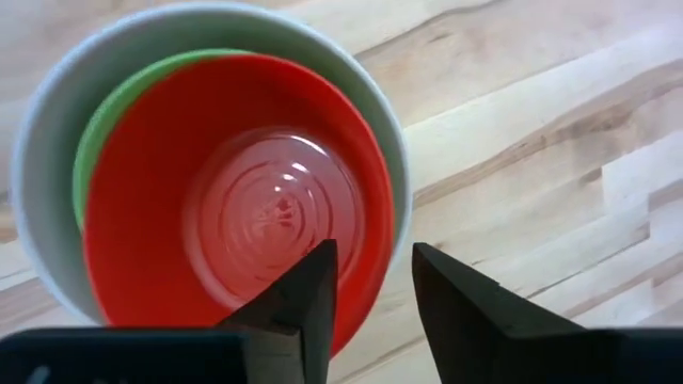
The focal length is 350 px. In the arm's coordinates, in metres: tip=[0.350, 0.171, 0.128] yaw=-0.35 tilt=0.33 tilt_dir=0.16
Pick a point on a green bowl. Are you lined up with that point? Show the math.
Green bowl: at (131, 89)
Spot straight below the gripper: (327, 211)
Offset right in the picture ≈ -0.077 m
Offset up in the picture ≈ 0.055 m
Picture right, in the arm's axes = (cos(yaw), sin(yaw)) = (cos(-0.35), sin(-0.35)) = (0.939, -0.343)
Picture up, in the arm's axes = (-sin(yaw), cos(yaw)) = (0.343, 0.939)
Move = offset right · picture right + offset up · picture up = -0.077 · (0.939, -0.343) + 0.055 · (0.343, 0.939) = (-0.053, 0.078) m
New position = tip + move = (0.350, 0.171) + (-0.053, 0.078) = (0.297, 0.249) m
Length of the move = √((-0.053)² + 0.078²) = 0.094 m
Lined up (within 0.02 m)? 0.094 ≥ 0.02, so no
